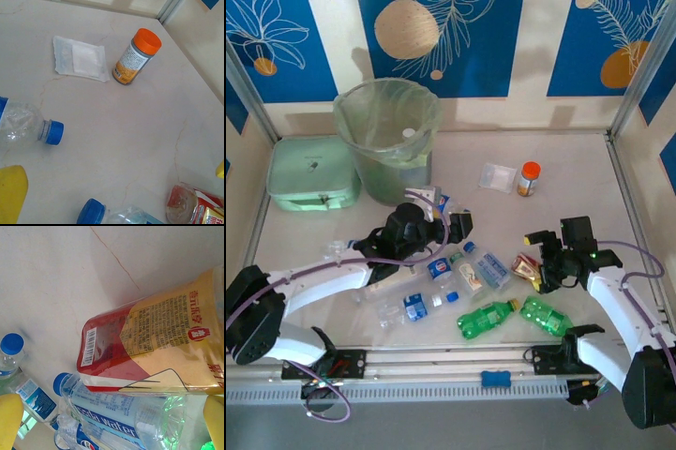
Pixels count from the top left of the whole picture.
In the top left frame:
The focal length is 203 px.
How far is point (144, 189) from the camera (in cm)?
30.6
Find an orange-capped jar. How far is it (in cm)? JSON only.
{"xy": [137, 57], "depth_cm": 36.8}
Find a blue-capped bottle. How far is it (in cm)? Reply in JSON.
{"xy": [108, 216], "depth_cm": 22.0}
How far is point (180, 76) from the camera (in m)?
0.56
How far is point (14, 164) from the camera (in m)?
0.24
